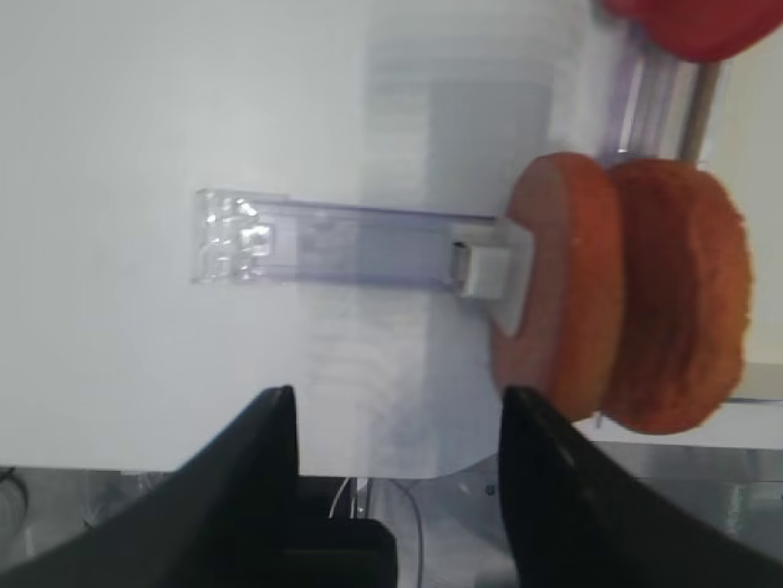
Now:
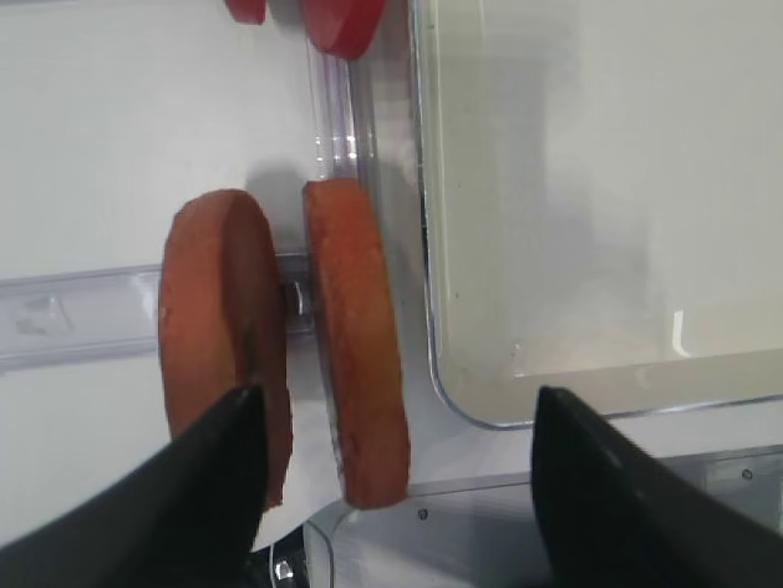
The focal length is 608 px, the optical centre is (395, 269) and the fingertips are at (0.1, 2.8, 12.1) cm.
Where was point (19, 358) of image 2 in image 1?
[296, 271]
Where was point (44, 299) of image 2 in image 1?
[331, 224]
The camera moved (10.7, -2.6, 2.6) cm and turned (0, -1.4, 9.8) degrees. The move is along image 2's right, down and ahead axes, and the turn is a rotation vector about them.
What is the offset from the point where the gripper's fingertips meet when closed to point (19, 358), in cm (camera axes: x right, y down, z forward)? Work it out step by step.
In image 1: (296, 271)
Lens distortion: small
With the camera's turn undone = (296, 271) rotated by (0, 1.4, -9.8) degrees = (313, 286)
Parallax in x = 313 − 19 = 294 px
Pixels from centre = 313 − 395 = -82 px
Depth = (focal length × move right − pixels from centre × move ahead) ÷ parallax = (608 × 10.7 − (-82) × 2.6) ÷ 294 = (6505.6 − (-213.2)) ÷ 294 = 6718.8 ÷ 294 = 22.9 cm
Right of the camera ≈ -14.0 cm
Down from the camera ≈ 3.3 cm
From the fingertips = (right, down, depth) − fingertips = (-14.0, 3.3, 22.9) − (0.1, 2.8, 12.1) = (-14.1, 0.5, 10.8) cm
Would closing now pinch that exact spot? no
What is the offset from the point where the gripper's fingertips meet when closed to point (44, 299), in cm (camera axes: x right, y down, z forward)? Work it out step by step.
In image 1: (331, 224)
Lens distortion: small
With the camera's turn undone = (331, 224) rotated by (0, 1.4, -9.8) degrees = (339, 234)
Parallax in x = 339 − 44 = 295 px
Pixels from centre = 339 − 395 = -56 px
Depth = (focal length × move right − pixels from centre × move ahead) ÷ parallax = (608 × 10.7 − (-56) × 2.6) ÷ 295 = (6505.6 − (-145.6)) ÷ 295 = 6651.2 ÷ 295 = 22.5 cm
Right of the camera = (x − centre x) × depth ÷ focal length = (44 − 395) × 22.5 ÷ 608 = -13.0 cm
Down from the camera = (y − centre y) × depth ÷ focal length = (299 − 269) × 22.5 ÷ 608 = 1.1 cm
From the fingertips = (right, down, depth) − fingertips = (-13.0, 1.1, 22.5) − (0.1, 2.8, 12.1) = (-13.1, -1.7, 10.4) cm
Would closing now pinch that exact spot? no
